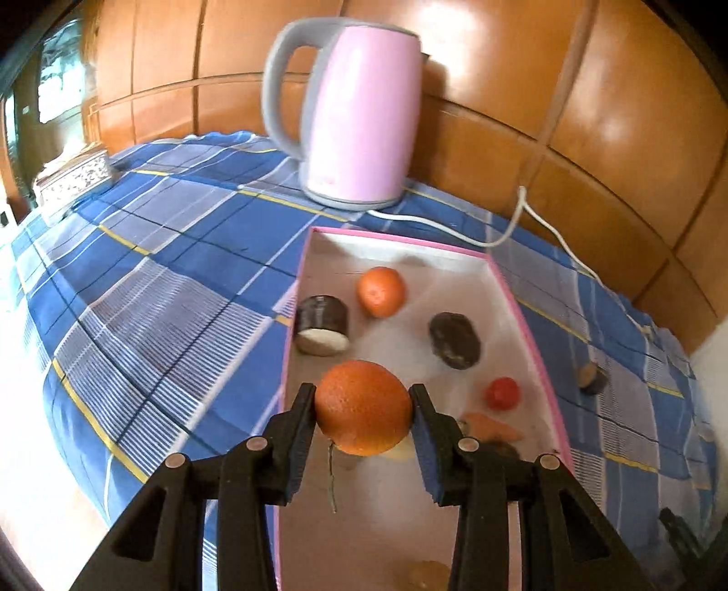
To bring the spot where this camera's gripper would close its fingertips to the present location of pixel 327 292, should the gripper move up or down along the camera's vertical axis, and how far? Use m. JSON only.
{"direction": "up", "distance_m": 0.055}

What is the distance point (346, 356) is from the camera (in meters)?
0.192

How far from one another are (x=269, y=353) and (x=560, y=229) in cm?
50.6

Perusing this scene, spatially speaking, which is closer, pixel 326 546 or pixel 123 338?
pixel 326 546

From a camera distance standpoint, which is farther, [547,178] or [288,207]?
[547,178]

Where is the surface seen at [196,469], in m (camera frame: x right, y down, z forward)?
(-0.050, 0.046, 0.064)

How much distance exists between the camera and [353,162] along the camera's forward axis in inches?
10.98

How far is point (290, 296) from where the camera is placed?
222 millimetres

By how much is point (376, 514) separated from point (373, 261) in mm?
211

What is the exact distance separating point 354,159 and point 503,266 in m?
0.221

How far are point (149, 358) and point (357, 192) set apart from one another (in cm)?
27.3

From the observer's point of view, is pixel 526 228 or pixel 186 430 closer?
pixel 186 430

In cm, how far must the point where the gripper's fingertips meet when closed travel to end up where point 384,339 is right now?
8.0

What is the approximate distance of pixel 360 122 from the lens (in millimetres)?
244

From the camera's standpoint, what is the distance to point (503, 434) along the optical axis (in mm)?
157

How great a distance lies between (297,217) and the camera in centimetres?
29.9

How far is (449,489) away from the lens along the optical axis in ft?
0.202

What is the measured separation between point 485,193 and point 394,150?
0.223 m

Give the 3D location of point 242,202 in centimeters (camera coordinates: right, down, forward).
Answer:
(-14.9, -14.3, 30.7)

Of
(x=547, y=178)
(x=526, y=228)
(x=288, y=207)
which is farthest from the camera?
(x=526, y=228)

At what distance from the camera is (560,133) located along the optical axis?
0.940ft

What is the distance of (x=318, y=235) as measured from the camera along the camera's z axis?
0.242 metres

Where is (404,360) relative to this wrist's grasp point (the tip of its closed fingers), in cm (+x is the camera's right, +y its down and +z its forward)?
(3.1, -0.3, 6.7)

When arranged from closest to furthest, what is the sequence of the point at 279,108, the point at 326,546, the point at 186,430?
1. the point at 326,546
2. the point at 186,430
3. the point at 279,108

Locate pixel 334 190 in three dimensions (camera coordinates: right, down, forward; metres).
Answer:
(-0.032, -0.148, 0.304)

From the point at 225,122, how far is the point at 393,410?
0.702 m

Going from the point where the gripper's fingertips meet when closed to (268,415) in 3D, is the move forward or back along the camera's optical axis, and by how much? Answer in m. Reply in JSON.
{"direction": "forward", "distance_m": 0.025}
